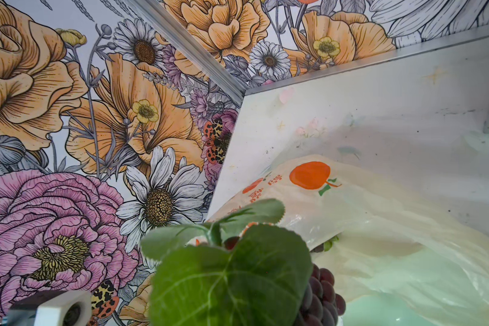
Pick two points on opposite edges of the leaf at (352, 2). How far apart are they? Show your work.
True size ≈ 4.4 cm
Opposite edges: (340, 3), (364, 2)
Size in pixels = √((364 - 340)² + (3 - 2)²) = 24 px
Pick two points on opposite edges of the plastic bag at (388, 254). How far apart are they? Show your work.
True size ≈ 13.6 cm
Opposite edges: (366, 294), (421, 197)
Size in pixels = √((421 - 366)² + (294 - 197)²) = 112 px
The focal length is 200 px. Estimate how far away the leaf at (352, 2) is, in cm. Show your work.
Depth = focal length · true size / size in pixels = 200 · 4.4 / 24 = 36.7 cm
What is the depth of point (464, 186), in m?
0.299
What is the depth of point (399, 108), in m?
0.388
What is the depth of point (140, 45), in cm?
52.8
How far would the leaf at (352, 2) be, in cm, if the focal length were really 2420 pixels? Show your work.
Depth = focal length · true size / size in pixels = 2420 · 4.4 / 24 = 443.7 cm
